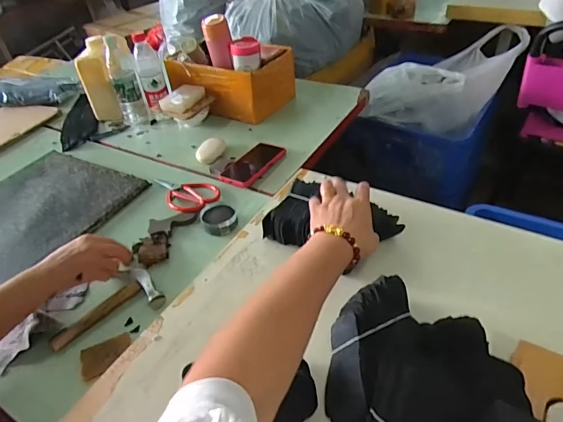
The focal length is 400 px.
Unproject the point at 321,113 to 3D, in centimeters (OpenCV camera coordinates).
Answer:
(10.9, -26.5, 109.7)

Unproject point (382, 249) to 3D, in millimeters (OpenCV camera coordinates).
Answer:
(148, 57, 597)

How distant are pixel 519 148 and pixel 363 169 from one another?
0.778 m

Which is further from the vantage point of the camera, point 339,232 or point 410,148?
point 410,148

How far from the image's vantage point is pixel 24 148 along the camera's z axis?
3.482 feet

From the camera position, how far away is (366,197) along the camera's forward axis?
0.549 meters

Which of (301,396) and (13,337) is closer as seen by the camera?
(301,396)

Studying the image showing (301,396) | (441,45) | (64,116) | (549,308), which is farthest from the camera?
(441,45)

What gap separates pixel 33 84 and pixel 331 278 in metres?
1.267

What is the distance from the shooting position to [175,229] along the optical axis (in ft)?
2.466

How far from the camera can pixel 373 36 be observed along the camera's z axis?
1.728m

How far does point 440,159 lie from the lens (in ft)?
4.125

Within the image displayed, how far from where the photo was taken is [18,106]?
4.051ft

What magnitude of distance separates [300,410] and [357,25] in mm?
1376

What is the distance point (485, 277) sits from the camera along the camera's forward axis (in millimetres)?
576

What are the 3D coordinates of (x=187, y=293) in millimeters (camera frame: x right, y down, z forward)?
(-133, 117, 574)

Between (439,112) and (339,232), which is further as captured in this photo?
(439,112)

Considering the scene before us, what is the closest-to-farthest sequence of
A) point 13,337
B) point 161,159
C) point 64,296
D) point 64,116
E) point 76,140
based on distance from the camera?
1. point 13,337
2. point 64,296
3. point 161,159
4. point 76,140
5. point 64,116

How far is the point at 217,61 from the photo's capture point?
3.311ft

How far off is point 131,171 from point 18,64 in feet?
4.492

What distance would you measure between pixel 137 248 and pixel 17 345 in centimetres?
22.7

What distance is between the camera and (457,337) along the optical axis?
15.73 inches

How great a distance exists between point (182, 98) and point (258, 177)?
1.092ft
